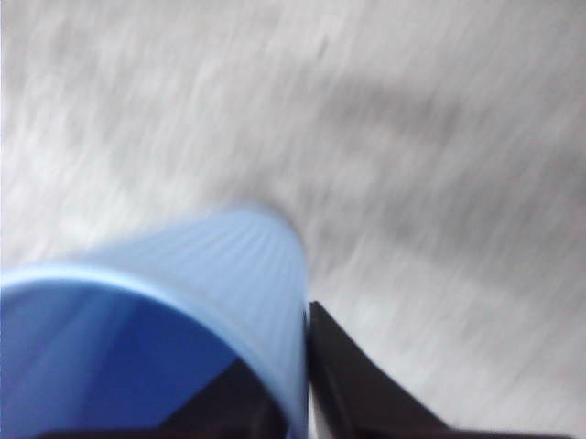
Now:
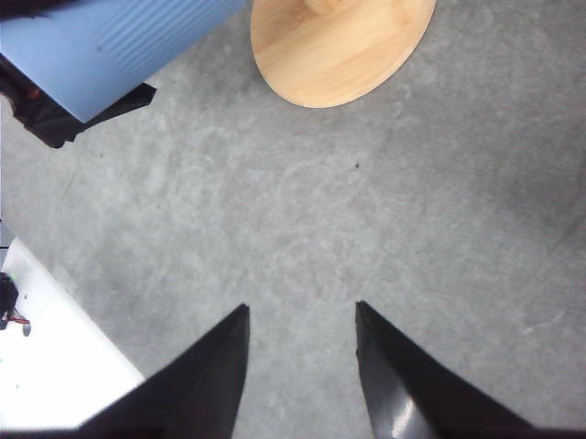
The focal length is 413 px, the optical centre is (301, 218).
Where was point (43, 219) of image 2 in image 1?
out of view
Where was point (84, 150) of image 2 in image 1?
out of view
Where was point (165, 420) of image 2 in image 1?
on the gripper
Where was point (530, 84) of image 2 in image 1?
out of view
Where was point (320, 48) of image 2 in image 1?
out of view
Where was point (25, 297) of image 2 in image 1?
out of view
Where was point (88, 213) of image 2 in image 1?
out of view
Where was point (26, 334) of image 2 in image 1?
out of view
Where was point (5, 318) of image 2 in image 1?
out of view
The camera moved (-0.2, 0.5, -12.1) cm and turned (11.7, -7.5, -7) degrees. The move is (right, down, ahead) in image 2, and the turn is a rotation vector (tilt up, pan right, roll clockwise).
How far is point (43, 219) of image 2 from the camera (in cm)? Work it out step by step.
Same point in image 1: out of view, so can't triangulate
Depth ~ 49.7 cm
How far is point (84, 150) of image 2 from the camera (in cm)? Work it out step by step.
Same point in image 1: out of view, so can't triangulate
Depth ~ 46.7 cm
